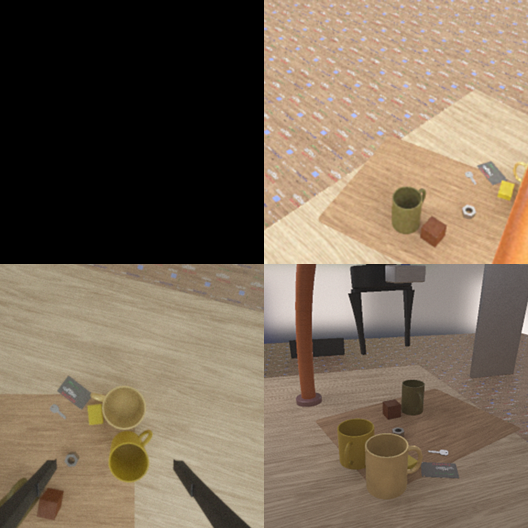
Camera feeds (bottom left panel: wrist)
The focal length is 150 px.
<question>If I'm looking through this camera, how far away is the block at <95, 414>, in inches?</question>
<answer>Approx. 15.1 in</answer>
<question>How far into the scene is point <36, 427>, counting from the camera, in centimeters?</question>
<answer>Approx. 39.3 cm</answer>
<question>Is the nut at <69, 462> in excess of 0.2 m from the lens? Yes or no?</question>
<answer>Yes</answer>
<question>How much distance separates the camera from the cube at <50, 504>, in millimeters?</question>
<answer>Approx. 360 mm</answer>
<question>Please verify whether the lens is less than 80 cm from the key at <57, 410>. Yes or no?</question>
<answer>Yes</answer>
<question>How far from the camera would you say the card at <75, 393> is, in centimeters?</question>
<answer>Approx. 39.6 cm</answer>
